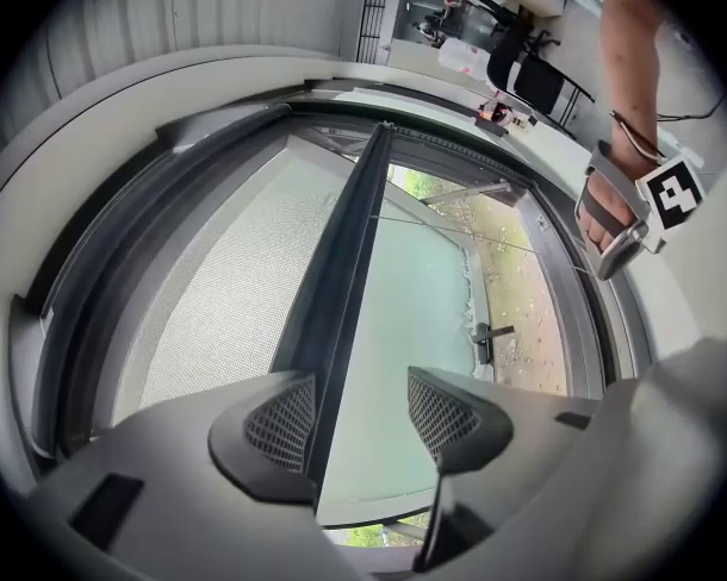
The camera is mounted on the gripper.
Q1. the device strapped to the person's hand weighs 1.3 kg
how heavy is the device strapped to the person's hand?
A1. 1.3 kg

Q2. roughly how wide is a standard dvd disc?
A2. a standard dvd is about 12 cm across.

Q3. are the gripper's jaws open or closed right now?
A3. they're open, with a clear gap between them.

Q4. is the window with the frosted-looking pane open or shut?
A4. it's open, with the outside showing past its edge.

Q5. Out of the point seen at (211, 292) and the surface at (449, 139), which one is the farther away?
A5. the surface at (449, 139)

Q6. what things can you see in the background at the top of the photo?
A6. a black chair, pale floor and some clutter

